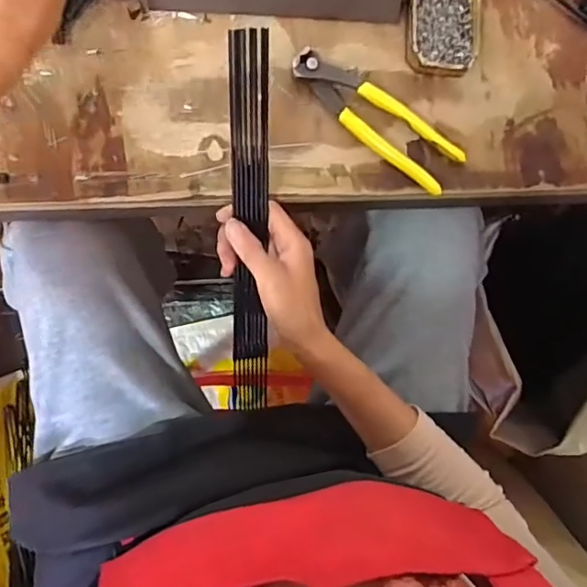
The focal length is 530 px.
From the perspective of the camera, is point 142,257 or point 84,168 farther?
point 142,257

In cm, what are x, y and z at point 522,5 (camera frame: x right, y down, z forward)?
(21.0, -26.4, 48.0)

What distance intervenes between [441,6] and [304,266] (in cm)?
26.6

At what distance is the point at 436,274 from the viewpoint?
511mm

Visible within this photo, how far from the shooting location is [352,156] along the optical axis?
17.93 inches

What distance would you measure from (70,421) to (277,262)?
24.6cm

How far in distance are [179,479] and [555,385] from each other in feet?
2.224

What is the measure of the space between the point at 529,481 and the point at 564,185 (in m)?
0.748

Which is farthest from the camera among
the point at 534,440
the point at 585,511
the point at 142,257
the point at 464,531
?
the point at 585,511

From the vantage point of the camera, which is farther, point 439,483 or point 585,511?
point 585,511

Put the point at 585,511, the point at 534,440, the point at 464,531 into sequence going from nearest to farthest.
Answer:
the point at 464,531, the point at 534,440, the point at 585,511

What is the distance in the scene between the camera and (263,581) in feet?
0.876

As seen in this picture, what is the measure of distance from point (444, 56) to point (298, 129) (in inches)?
5.71

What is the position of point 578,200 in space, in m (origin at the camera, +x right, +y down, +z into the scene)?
(0.284, -0.093, 0.520)

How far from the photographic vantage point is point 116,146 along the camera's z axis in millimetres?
435

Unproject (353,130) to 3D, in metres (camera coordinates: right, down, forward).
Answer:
(0.052, -0.140, 0.451)

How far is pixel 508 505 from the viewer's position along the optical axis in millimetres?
475

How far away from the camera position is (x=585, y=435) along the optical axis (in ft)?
2.538

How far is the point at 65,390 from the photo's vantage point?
482 mm

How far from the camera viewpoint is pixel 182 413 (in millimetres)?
528

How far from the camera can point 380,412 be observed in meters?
0.454

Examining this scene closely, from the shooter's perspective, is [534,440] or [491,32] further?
[534,440]

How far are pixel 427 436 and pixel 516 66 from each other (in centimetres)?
34.6
